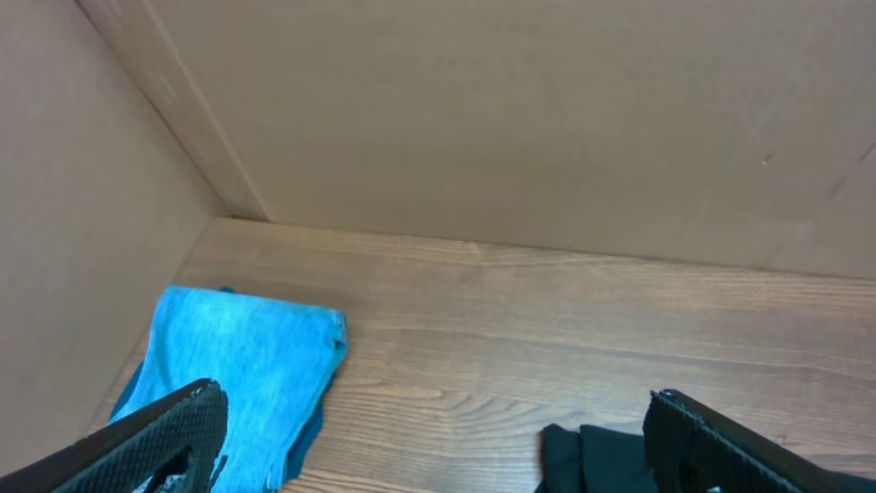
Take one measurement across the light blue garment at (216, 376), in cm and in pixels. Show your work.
True size: about 21.8 cm
Endpoints: (149, 350), (311, 415)
Size in the image = sqrt((311 - 149)^2 + (415 - 350)^2) = 175 px
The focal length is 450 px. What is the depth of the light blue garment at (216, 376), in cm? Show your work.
Distance = focal length * true size / size in the image = 450 * 21.8 / 175 = 56.1 cm
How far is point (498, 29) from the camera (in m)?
0.446
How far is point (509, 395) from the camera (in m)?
0.596
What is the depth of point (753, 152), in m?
0.516
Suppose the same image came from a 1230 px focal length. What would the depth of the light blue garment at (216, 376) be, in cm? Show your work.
Distance = focal length * true size / size in the image = 1230 * 21.8 / 175 = 153.2 cm
